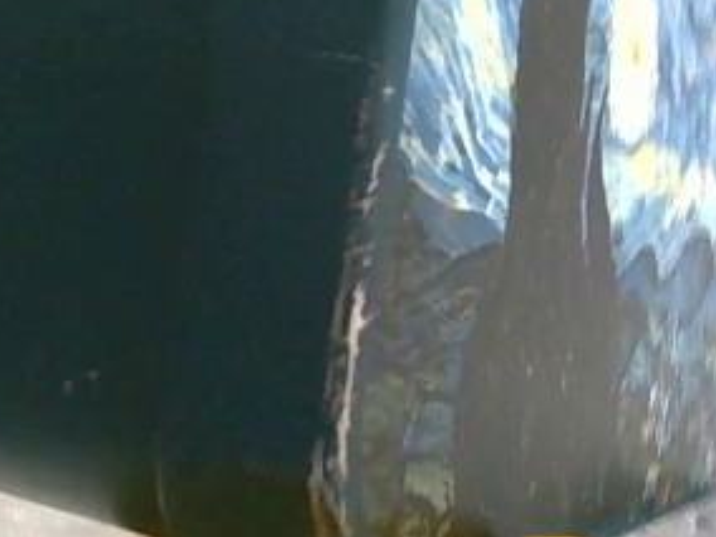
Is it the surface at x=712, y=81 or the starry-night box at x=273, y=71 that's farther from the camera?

The surface at x=712, y=81

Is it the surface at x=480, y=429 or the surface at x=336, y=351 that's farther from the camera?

The surface at x=480, y=429

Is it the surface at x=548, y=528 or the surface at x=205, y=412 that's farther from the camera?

The surface at x=548, y=528

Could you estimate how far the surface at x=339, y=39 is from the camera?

2.6 in

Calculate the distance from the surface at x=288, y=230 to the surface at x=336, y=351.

0.3 in

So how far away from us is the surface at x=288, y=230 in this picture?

2.6 in

